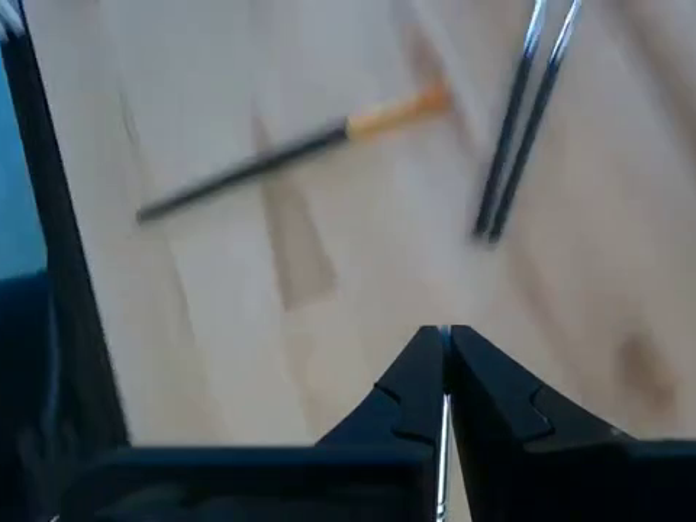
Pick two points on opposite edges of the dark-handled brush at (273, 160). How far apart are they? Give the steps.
True size ≈ 18.4 cm
Edges: (138, 213), (449, 93)
Apparent size = √((449 - 138)² + (213 - 93)²) = 333 px
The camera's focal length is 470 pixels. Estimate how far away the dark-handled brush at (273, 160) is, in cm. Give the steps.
Depth = focal length × true size / apparent size = 470 × 18.4 / 333 = 26.0 cm
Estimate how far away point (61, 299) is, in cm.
26.0
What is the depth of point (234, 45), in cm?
27.0
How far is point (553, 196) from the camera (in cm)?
22.8
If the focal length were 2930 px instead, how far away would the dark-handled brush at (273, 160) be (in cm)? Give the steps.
Depth = focal length × true size / apparent size = 2930 × 18.4 / 333 = 161.9 cm
